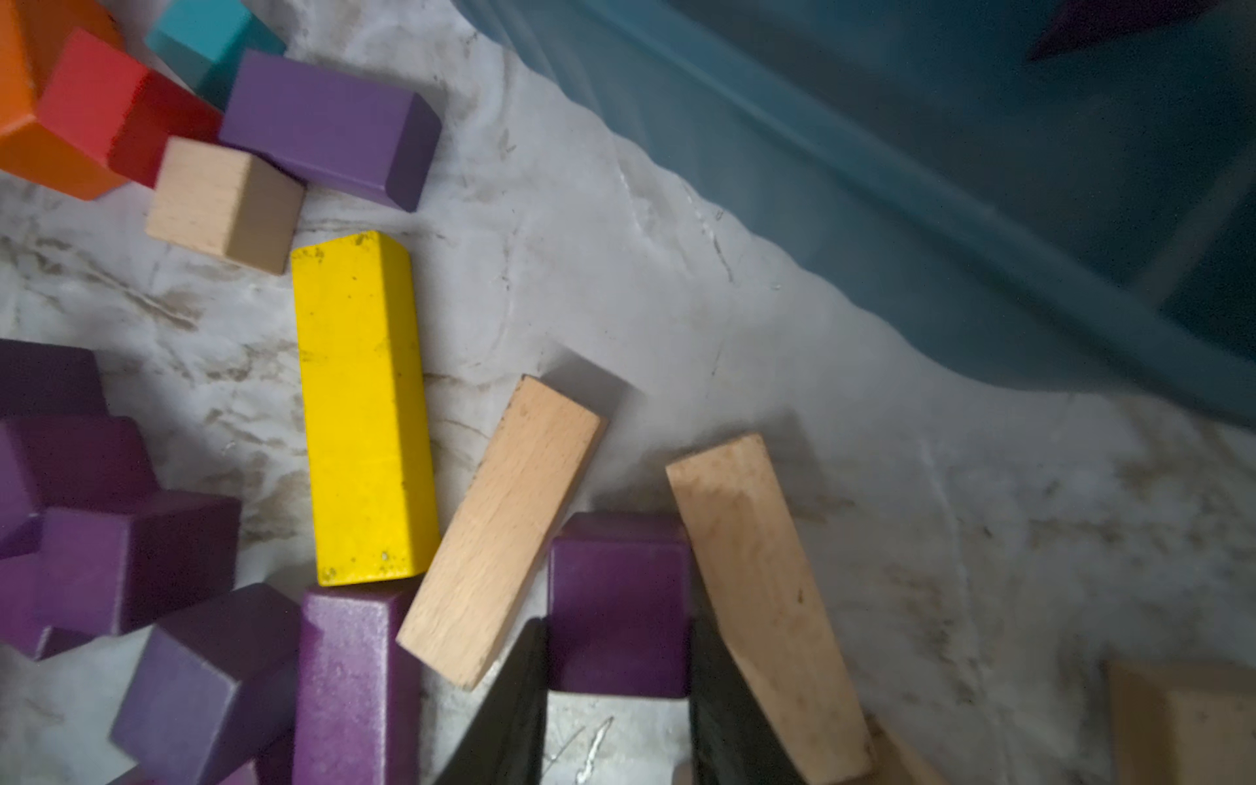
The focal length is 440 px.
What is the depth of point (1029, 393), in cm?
11.1
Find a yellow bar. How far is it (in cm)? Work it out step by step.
Location: (377, 530)
Edges: (305, 412), (424, 402)
Size in pixels = √((424 - 305)² + (412 - 402)²) = 119 px
Actual size ≈ 3.2 cm
Distance from the camera = focal length × actual size / size in pixels = 440 × 3.2 / 119 = 11.8 cm
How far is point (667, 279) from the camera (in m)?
0.127
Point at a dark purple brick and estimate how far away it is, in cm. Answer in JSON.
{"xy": [207, 710], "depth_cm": 10.7}
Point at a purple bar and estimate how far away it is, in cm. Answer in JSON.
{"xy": [360, 691], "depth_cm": 11.7}
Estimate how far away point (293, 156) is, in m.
0.131
